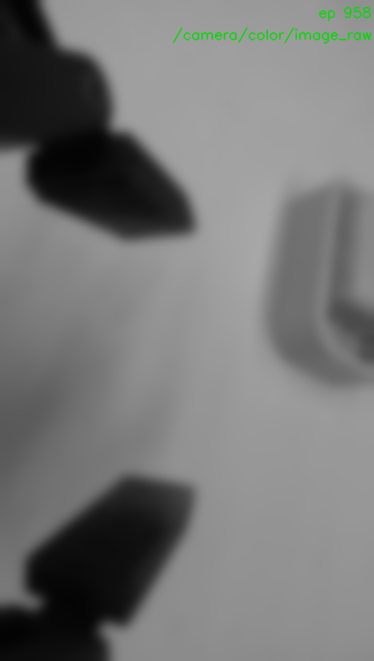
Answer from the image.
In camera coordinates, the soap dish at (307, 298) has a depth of 0.188 m.
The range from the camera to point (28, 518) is 0.121 m.
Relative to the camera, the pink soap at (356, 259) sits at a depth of 0.190 m.
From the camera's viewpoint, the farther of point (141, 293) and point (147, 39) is point (147, 39).
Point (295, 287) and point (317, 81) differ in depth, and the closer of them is point (295, 287).
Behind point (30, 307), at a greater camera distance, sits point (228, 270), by 0.059 m.
